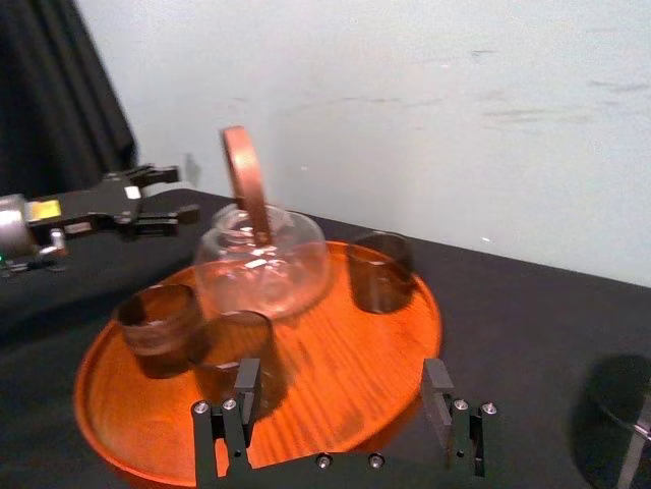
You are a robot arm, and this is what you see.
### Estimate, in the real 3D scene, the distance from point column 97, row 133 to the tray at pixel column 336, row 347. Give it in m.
Roughly 0.890 meters.

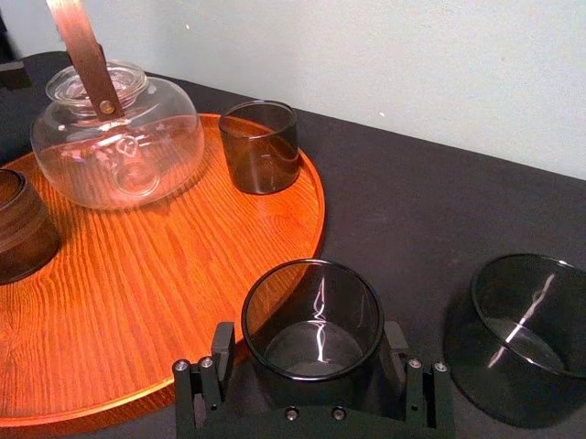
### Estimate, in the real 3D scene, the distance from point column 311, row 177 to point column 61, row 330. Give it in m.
Roughly 0.218 meters.

